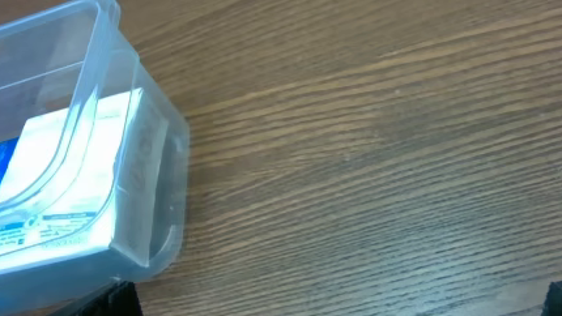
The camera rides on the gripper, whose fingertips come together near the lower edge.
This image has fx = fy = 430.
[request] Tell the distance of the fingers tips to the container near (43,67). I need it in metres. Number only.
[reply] 0.254
